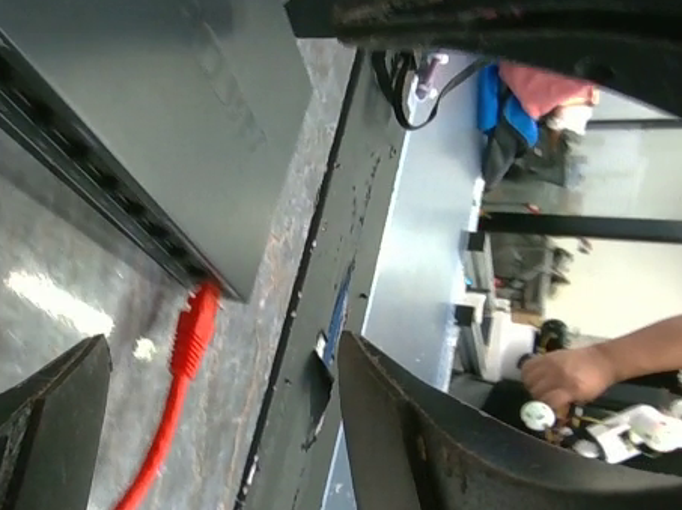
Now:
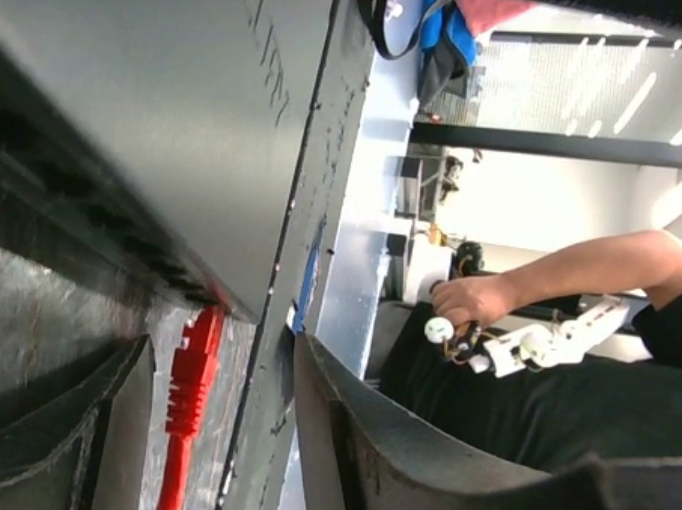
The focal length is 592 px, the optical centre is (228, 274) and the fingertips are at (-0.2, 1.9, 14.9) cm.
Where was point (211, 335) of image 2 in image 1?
[207, 297]
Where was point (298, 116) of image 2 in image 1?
[281, 152]
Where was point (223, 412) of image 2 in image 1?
[244, 404]
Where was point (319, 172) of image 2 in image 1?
[345, 223]
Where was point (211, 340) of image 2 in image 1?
[207, 301]
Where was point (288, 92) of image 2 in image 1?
[264, 131]
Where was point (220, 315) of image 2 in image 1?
[214, 286]
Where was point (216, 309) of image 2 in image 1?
[209, 283]
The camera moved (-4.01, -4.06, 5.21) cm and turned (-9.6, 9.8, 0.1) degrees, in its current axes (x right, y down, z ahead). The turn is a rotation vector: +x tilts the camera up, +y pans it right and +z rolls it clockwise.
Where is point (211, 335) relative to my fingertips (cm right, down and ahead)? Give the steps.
Match in image 1: (207, 297)
Lens distortion: small
With the camera's turn undone = (207, 297) rotated by (9.6, -9.8, -0.1) degrees = (103, 197)
Parallax in y = 197 - 335 = -138 px
Pixels from centre = 197 - 274 = -77 px
Depth = (focal length × move down - pixels from centre × move ahead) / parallax = (592 × (-4.06) - (-77) × 5.21) / (-138) = (-2403.52 - (-401.17)) / (-138) = -2002.35 / (-138) = 14.5 cm
Right of the camera = (x - centre x) × depth / focal length = (211 - 228) × 14.5 / 592 = -0.4 cm
Down from the camera = (y - centre y) × depth / focal length = (335 - 274) × 14.5 / 592 = 1.5 cm
From the fingertips = (right, down, depth) - fingertips = (-0.4, 1.5, 14.5) - (-0.2, 1.9, 14.9) = (-0.2, -0.4, -0.4) cm
Between the fingers? yes
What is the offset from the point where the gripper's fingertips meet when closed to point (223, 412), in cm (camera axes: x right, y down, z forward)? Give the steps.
Match in image 1: (244, 404)
Lens distortion: small
With the camera's turn undone = (244, 404) rotated by (9.6, -9.8, -0.1) degrees = (143, 303)
Parallax in y = 303 - 412 = -109 px
Pixels from centre = 303 - 274 = 29 px
Depth = (focal length × move down - pixels from centre × move ahead) / parallax = (592 × (-4.06) - 29 × 5.21) / (-109) = (-2403.52 - 151.09) / (-109) = -2554.61 / (-109) = 23.4 cm
Right of the camera = (x - centre x) × depth / focal length = (223 - 228) × 23.4 / 592 = -0.2 cm
Down from the camera = (y - centre y) × depth / focal length = (412 - 274) × 23.4 / 592 = 5.5 cm
From the fingertips = (right, down, depth) - fingertips = (-0.2, 5.5, 23.4) - (-0.2, 1.9, 14.9) = (0.0, 3.6, 8.5) cm
Between the fingers? no
